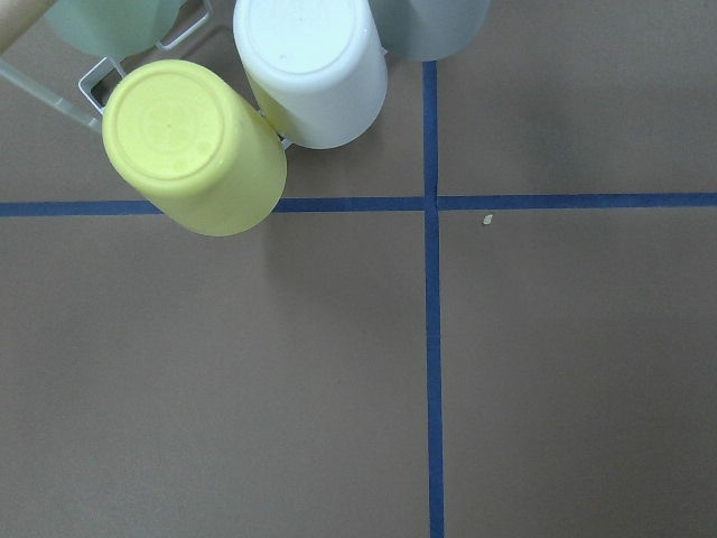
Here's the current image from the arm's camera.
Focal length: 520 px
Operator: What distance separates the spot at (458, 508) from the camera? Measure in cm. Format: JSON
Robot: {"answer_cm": 36}
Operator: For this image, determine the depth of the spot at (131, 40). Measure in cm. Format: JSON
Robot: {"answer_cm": 28}
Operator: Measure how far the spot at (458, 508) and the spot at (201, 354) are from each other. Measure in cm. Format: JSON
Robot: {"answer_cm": 21}
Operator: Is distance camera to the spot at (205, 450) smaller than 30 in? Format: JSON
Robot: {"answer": true}
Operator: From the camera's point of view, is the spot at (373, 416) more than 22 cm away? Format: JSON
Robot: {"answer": true}
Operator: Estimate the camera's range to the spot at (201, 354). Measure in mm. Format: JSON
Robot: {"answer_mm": 363}
